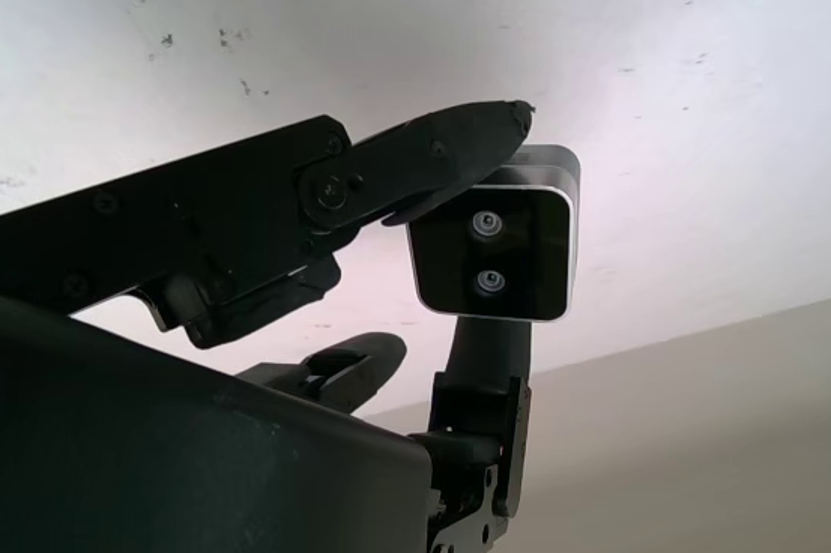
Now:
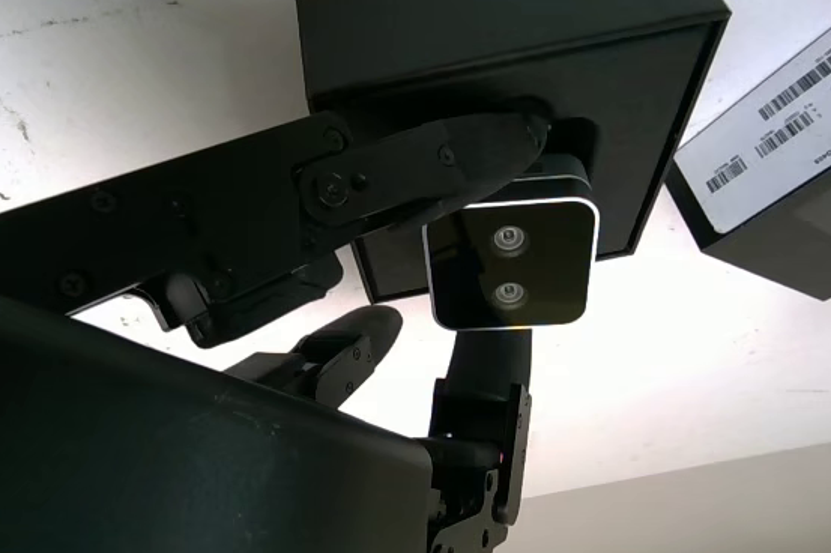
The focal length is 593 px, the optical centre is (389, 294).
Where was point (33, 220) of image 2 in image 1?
on the gripper
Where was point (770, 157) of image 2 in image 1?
out of view
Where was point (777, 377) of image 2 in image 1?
out of view
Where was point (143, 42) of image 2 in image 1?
out of view
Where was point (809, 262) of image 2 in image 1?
out of view
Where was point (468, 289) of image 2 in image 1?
moved
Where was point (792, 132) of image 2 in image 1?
out of view
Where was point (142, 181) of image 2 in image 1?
on the gripper
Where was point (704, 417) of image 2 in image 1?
[776, 229]
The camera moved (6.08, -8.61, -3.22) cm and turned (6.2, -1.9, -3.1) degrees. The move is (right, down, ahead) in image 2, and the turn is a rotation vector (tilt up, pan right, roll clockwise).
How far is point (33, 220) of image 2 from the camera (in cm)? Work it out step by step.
In image 1: it moves with the camera, so can't triangulate
Estimated depth ≈ 7.1 cm
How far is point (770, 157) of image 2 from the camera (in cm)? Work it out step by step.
In image 1: out of view, so can't triangulate
Estimated depth ≈ 18.0 cm
